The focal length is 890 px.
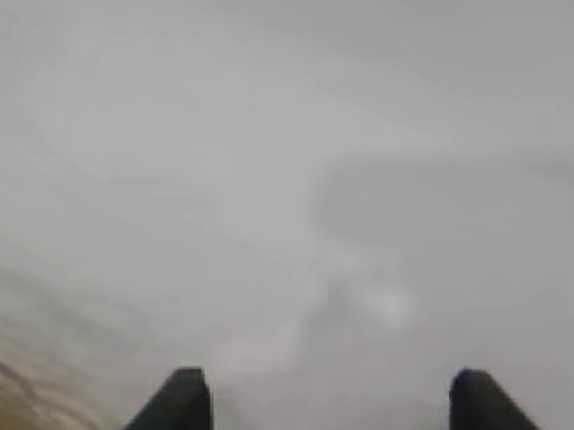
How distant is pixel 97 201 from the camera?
0.298m

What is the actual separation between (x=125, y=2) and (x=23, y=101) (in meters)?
0.048

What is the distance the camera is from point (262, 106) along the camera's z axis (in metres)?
0.290

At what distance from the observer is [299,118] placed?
0.943 feet

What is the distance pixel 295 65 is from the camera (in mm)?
290

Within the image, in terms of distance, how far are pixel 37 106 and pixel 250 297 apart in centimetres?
10.0

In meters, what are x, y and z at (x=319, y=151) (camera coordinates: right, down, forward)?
(0.011, -0.020, 0.284)

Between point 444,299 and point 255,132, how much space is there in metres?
0.081

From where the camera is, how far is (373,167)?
28.0 cm

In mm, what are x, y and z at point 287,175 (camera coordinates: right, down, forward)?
(0, -13, 286)

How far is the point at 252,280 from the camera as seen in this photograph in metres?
0.284

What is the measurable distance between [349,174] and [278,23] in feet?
0.185

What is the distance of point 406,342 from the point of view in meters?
0.271

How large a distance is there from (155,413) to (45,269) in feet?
0.661

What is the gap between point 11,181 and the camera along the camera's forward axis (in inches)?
12.03

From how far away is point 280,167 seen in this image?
0.287 metres

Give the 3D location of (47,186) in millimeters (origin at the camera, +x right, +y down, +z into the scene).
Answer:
(-80, -10, 302)

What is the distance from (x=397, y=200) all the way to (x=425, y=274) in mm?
25
